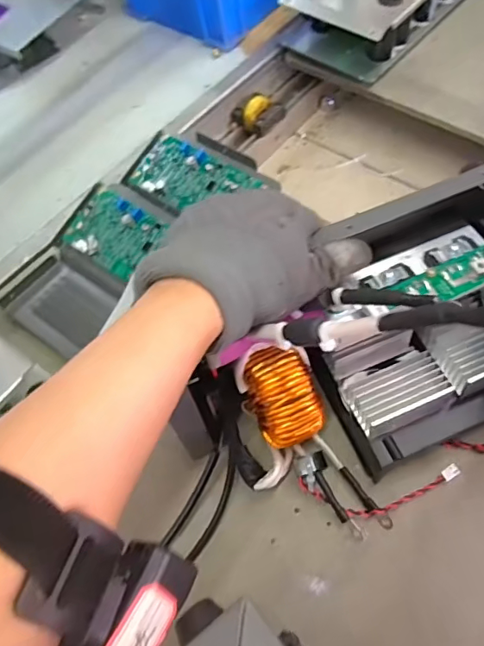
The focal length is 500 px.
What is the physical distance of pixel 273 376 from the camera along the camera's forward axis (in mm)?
332

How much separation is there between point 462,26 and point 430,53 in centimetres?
7.4

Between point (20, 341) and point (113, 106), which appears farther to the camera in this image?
point (113, 106)

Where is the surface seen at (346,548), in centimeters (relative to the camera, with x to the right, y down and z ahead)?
(7.8, 16.7, 35.4)

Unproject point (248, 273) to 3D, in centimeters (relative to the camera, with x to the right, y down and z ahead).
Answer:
(0.4, -2.5, 25.9)

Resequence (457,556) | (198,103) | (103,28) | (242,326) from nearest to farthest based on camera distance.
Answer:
(242,326) < (457,556) < (198,103) < (103,28)

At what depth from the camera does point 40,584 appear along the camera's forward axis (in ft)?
0.539

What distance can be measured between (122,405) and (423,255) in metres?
0.231

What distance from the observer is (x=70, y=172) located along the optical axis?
0.600m

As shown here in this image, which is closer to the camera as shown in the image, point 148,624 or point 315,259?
point 148,624

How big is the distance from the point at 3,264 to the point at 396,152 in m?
0.502

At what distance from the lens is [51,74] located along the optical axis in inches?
27.97

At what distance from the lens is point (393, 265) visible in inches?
13.02

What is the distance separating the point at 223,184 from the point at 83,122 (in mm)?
257

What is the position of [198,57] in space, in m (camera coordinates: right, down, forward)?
(-0.054, -0.350, 0.685)

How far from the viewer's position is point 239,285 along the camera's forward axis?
0.252 meters

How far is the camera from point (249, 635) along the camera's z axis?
0.208 metres

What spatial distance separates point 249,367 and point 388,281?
0.108 m

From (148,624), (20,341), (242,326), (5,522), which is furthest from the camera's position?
(20,341)

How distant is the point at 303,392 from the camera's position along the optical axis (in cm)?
33.3

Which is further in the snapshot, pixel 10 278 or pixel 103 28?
pixel 103 28

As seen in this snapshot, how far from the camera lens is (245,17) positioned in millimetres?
682

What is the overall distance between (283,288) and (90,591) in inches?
6.54
